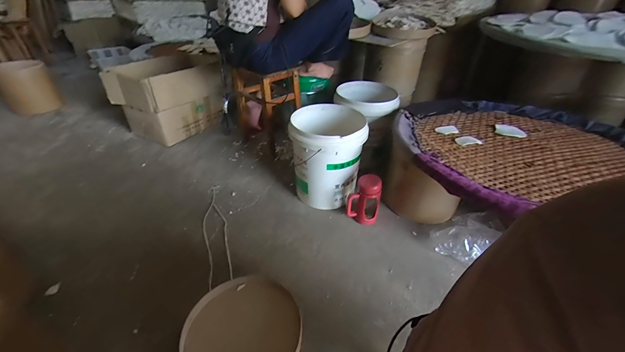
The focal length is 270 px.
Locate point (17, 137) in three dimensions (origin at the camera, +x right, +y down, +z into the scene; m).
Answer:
(-1.703, -0.224, 1.578)

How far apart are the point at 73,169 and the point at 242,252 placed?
3.541 ft

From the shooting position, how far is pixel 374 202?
3.421ft

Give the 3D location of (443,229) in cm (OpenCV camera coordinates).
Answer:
(47.3, 19.3, 98.9)

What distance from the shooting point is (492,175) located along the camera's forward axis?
0.787 meters

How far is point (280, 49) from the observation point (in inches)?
45.65

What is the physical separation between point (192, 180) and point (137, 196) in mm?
233

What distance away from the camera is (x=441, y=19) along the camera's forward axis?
1.490 meters

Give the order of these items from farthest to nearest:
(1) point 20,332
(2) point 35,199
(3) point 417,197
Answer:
(2) point 35,199 → (3) point 417,197 → (1) point 20,332

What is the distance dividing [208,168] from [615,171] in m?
1.508

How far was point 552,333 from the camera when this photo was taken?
0.377 feet

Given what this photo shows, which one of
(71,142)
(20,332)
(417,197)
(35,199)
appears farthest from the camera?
(71,142)

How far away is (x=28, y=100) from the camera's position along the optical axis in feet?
5.991

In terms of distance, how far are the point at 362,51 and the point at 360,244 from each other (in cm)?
106.9

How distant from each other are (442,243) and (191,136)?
146.4 cm

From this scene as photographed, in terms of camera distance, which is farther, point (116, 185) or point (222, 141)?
point (222, 141)

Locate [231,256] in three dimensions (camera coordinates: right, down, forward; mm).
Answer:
(-277, 276, 939)

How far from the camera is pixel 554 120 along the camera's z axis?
42.01 inches

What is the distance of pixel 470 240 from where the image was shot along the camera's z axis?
0.875 m

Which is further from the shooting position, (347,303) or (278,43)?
(278,43)

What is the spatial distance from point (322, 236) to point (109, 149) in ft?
4.247

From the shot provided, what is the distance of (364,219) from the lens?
103.7 centimetres

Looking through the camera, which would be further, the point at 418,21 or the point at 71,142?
the point at 71,142
